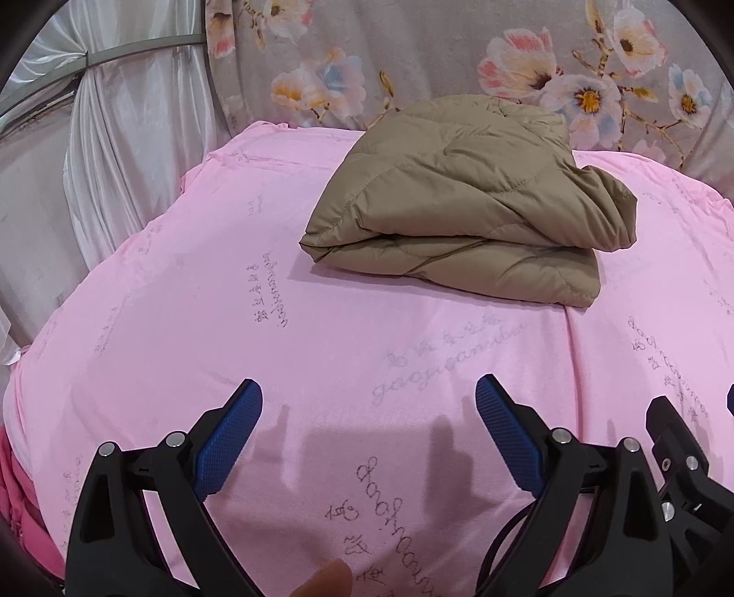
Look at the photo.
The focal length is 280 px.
Input: Is the surface at <306, 308> in front of the tan quilted jacket at <464, 202>, as seen from the camera? Write 1 for yes and 0 for no.
Output: 0
Input: the depth at the pink bedsheet at <193, 294>? Tell me briefly.
Output: Maybe 24.6 cm.
Input: How far do you reckon the tan quilted jacket at <464, 202> is from the pink bedsheet at <193, 294>? Tell me briefly.
Output: Approximately 25.6 cm.
